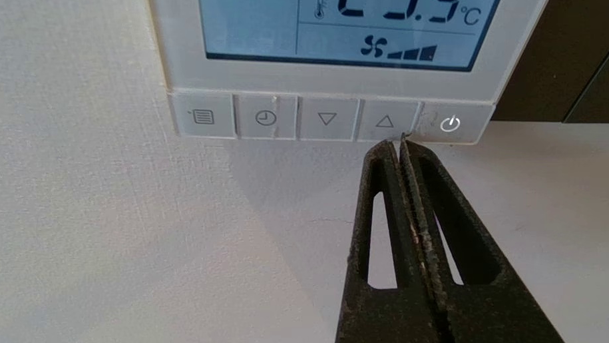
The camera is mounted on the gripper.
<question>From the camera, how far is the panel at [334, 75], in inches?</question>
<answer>3.8 inches</answer>
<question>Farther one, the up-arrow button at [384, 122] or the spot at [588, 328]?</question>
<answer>the spot at [588, 328]</answer>
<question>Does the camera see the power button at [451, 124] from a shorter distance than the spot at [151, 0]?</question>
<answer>no</answer>
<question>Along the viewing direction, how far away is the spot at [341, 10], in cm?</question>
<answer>8.4 centimetres</answer>
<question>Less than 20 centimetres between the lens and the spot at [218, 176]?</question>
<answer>yes</answer>
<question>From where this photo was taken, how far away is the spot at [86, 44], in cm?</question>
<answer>11.1 centimetres</answer>
